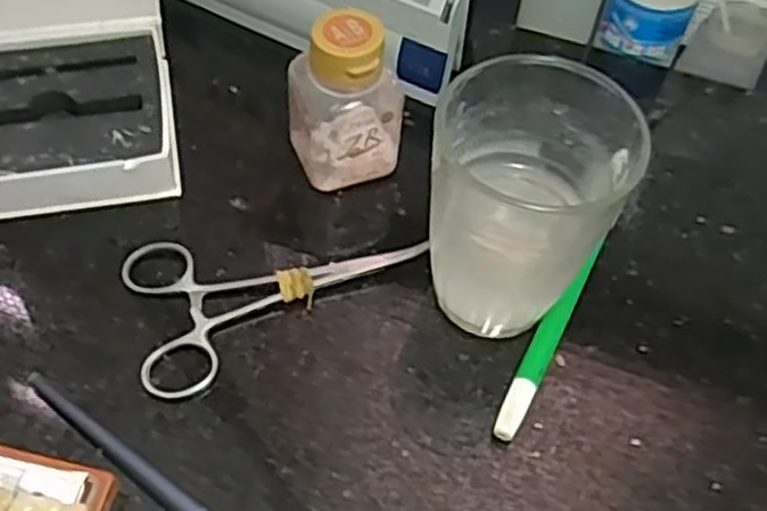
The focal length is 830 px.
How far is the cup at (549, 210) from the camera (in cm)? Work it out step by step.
Edge pixels: (513, 54), (513, 337)
Actual size ≈ 10.4 cm
Apparent size = 337 - 54 = 283 px
Distance from the camera = focal length × actual size / apparent size = 830 × 10.4 / 283 = 30.5 cm
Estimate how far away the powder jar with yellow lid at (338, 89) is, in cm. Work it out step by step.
Edge pixels: (341, 8), (340, 190)
Actual size ≈ 7.6 cm
Apparent size = √((341 - 340)² + (190 - 8)²) = 182 px
Distance from the camera = focal length × actual size / apparent size = 830 × 7.6 / 182 = 34.7 cm
